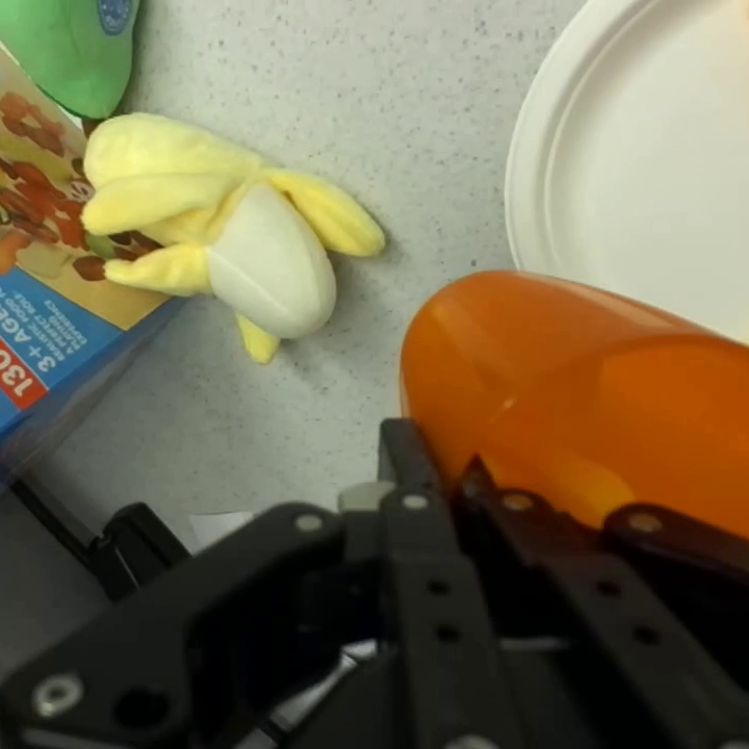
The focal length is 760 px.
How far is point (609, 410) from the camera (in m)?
0.171
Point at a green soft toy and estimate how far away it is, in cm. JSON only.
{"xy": [66, 37], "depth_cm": 29.6}
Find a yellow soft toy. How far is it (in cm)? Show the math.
Position in the image: (241, 216)
Edges: (85, 156), (335, 296)
Size in pixels = √((335 - 85)² + (296 - 156)²) = 287 px
True size ≈ 12.3 cm
Depth = focal length · true size / size in pixels = 760 · 12.3 / 287 = 32.6 cm
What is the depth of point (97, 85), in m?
0.319
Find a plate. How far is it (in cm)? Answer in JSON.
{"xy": [690, 204], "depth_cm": 26.6}
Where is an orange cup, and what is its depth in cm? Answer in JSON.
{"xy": [616, 409], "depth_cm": 17.1}
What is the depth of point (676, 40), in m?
0.244
